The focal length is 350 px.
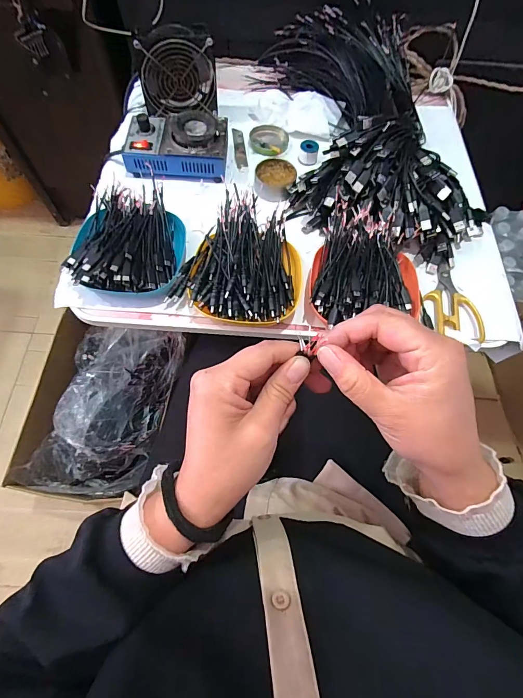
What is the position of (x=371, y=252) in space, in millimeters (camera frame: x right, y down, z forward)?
(137, -121, 442)

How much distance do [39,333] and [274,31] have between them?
920 millimetres

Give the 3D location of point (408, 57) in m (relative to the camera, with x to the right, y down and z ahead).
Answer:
(0.265, -0.526, 0.638)

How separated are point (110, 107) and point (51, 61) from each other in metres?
0.124

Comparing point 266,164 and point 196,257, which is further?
point 266,164

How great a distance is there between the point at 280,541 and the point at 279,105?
645mm

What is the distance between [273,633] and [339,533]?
0.318 feet

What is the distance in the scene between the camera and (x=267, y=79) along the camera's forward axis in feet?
2.181

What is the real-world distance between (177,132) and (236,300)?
29.5cm

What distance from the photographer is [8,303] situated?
3.320 ft

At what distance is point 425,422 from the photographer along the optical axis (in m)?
0.213

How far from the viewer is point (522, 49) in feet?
2.244

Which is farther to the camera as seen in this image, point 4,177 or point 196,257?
point 4,177

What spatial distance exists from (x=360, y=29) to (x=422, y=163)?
0.318 m

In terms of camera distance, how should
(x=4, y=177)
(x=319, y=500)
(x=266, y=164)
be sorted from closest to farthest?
1. (x=319, y=500)
2. (x=266, y=164)
3. (x=4, y=177)

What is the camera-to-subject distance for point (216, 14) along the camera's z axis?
0.634 meters

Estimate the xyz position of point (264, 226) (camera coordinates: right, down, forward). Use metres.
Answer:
(0.004, -0.161, 0.466)

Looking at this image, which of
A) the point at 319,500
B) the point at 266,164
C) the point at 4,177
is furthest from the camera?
the point at 4,177

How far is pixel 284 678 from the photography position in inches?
7.54

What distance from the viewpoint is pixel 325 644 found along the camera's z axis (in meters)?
0.207

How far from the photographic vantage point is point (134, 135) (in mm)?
530

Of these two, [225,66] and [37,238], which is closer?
[225,66]

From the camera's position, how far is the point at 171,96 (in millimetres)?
573
